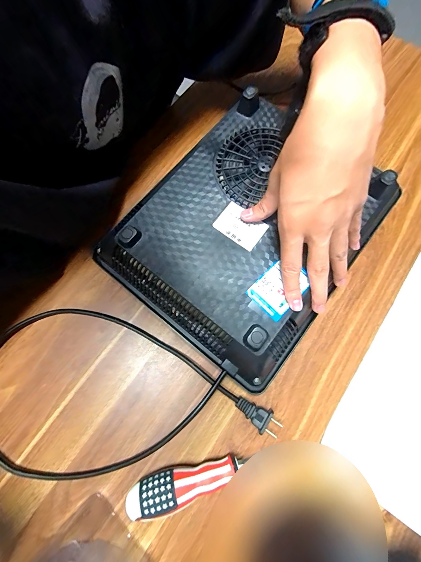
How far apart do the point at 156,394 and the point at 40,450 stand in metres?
0.14

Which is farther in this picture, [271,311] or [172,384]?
[172,384]

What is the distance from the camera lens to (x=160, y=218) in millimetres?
288

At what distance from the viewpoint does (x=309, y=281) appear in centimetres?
26.3

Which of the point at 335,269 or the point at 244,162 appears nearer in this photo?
the point at 335,269

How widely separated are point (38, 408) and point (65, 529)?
0.12 m

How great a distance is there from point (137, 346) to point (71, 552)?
21.2 cm

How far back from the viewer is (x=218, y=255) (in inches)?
10.90

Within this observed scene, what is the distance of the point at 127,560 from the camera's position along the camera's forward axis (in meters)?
0.25

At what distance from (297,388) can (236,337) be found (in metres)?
0.11

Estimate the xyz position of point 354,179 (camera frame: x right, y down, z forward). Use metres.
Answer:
(0.114, -0.081, 0.192)

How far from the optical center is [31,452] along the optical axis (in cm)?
27.4

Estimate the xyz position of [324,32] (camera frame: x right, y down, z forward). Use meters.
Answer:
(0.089, -0.194, 0.189)

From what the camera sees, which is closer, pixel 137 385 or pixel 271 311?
pixel 271 311

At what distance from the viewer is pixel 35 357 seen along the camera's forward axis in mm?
300

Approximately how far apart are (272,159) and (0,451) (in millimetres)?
466

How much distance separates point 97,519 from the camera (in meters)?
0.26

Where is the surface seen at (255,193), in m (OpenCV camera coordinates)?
(0.056, -0.107, 0.299)

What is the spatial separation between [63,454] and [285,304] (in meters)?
0.30

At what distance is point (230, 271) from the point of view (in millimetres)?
272

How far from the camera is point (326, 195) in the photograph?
200 mm
